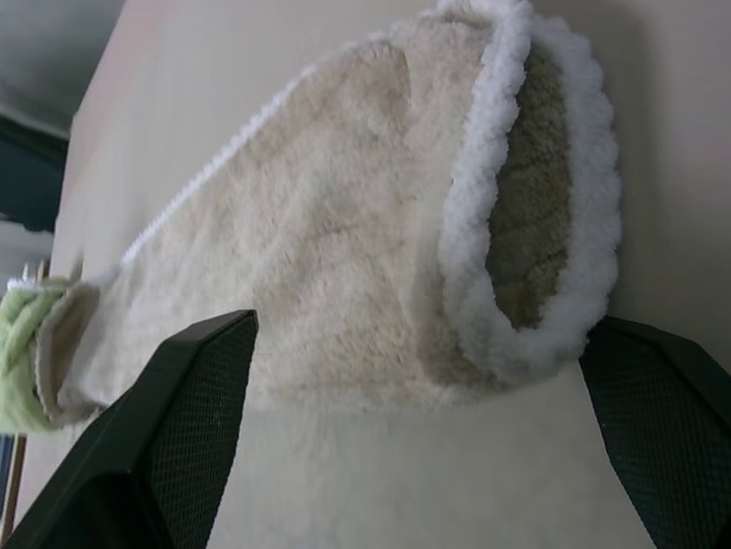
Measured in 3D, the distance from the spot at <381, 529> to the spot at <540, 301> is 90 mm.
The camera's distance to the spot at <694, 184> comes out to 88 mm.
The z-distance from the camera to the spot at <714, 394> is 65 mm.
The spot at <381, 529> is at a depth of 136 mm.
By my estimate, the spot at <590, 234> is 84 mm from the camera.
Seen from the camera, the spot at <199, 438> lies at a depth of 70 mm.
From the viewpoint of this photo, the spot at <540, 301> is 85 mm away.
